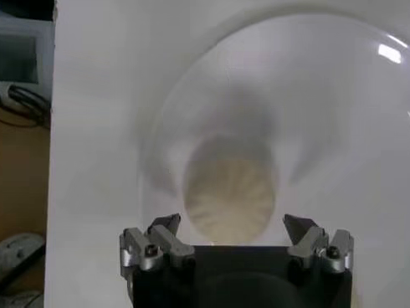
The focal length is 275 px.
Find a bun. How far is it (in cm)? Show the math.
Position in the image: (228, 190)
Edges: (185, 201), (274, 201)
Apparent size = 274 - 185 = 89 px
Physical size ≈ 8.7 cm
Distance = focal length * physical size / apparent size = 275 * 8.7 / 89 = 26.9 cm
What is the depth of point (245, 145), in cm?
26.6
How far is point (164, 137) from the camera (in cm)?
24.8
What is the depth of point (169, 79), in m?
0.261
